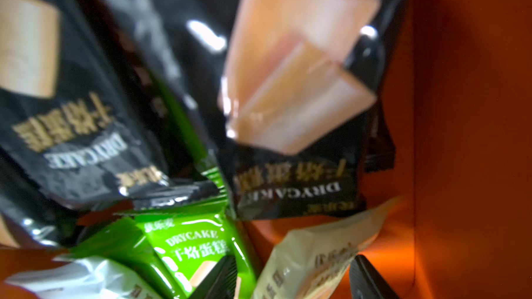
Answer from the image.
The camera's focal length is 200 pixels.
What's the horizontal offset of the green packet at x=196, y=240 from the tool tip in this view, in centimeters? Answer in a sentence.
The lateral shift required before the jaws line up with the green packet at x=196, y=240 is 4.5cm left.
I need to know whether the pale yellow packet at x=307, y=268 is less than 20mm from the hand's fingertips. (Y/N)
N
